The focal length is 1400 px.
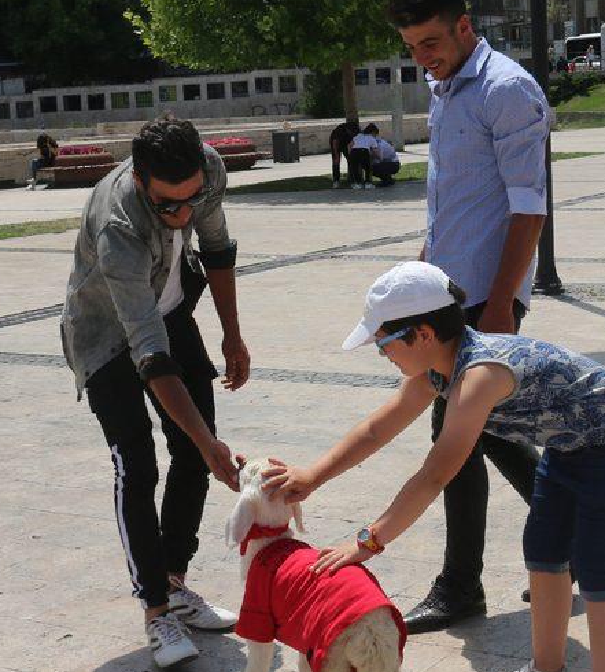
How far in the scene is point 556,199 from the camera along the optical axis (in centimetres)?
1886

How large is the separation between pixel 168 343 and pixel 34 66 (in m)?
60.8

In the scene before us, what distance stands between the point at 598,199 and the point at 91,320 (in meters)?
15.0

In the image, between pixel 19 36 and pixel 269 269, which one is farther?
pixel 19 36

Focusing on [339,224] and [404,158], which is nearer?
[339,224]

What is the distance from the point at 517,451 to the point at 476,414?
1.24 meters

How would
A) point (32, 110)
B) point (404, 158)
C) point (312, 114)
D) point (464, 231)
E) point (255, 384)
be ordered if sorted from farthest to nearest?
point (32, 110) > point (312, 114) > point (404, 158) > point (255, 384) > point (464, 231)

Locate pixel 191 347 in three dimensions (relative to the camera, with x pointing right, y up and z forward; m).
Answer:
(-0.36, -0.04, 4.55)

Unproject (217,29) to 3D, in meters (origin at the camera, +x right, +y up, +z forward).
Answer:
(-1.45, 5.23, 23.96)

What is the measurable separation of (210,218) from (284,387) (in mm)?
3655

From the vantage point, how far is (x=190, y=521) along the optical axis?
470 centimetres

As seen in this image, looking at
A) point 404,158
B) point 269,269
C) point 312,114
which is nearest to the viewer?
point 269,269

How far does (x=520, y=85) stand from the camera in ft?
14.3

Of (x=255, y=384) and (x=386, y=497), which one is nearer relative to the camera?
(x=386, y=497)

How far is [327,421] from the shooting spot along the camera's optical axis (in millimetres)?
7229

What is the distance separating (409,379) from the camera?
3525mm

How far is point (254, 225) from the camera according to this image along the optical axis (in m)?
18.6

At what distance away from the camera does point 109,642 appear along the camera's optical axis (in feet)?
14.9

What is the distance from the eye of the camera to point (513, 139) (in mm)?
4338

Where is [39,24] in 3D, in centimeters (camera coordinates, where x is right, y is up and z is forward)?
(-1143, 1354, 6112)

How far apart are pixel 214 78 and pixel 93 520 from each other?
47669mm

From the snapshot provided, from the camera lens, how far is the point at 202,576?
16.9 feet

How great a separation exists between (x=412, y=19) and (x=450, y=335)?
134 centimetres
